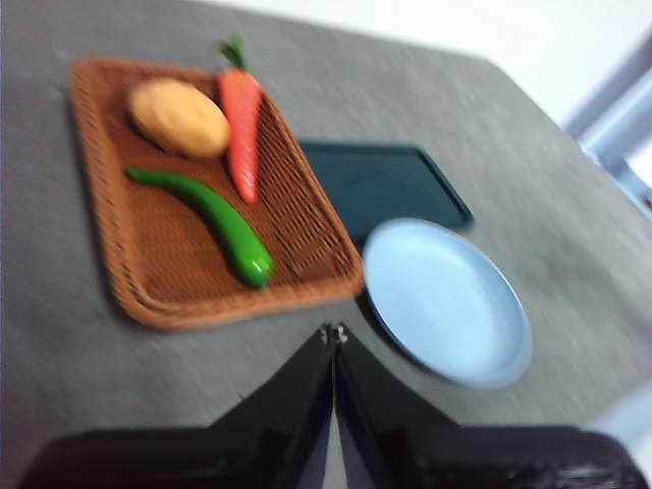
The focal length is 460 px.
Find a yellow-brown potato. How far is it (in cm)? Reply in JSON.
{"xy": [178, 115], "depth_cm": 42.3}
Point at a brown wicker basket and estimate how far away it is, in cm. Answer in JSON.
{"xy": [112, 265], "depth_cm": 30.2}
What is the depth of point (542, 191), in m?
0.784
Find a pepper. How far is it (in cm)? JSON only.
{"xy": [209, 217], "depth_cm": 40.3}
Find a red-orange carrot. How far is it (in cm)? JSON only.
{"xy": [241, 113], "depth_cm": 46.1}
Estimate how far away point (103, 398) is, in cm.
30.5
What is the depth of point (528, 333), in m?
0.509
